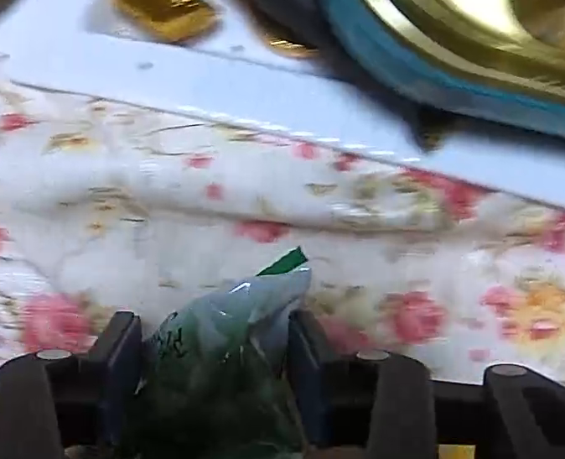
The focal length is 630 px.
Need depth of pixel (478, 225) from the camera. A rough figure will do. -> about 17 cm
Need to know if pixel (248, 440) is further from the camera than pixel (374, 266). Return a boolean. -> false
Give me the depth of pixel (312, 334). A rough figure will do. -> about 13 cm
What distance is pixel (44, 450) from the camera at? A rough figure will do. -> about 7 cm
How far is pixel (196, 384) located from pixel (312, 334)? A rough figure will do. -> about 3 cm
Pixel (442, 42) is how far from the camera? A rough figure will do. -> about 13 cm
